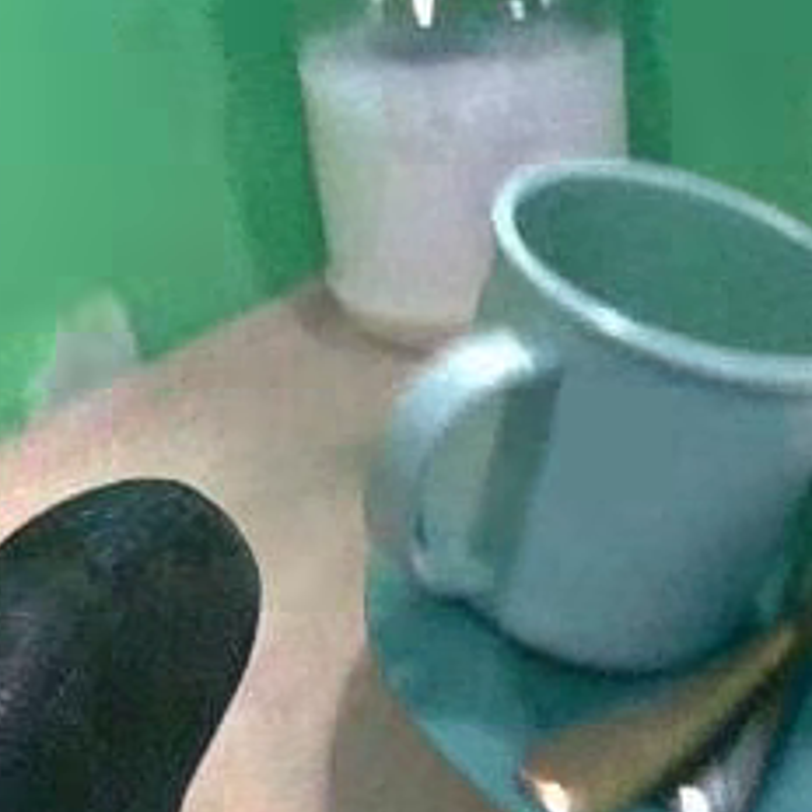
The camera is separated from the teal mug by 232 mm.
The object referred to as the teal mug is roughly 100 mm long.
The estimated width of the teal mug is 66 mm.
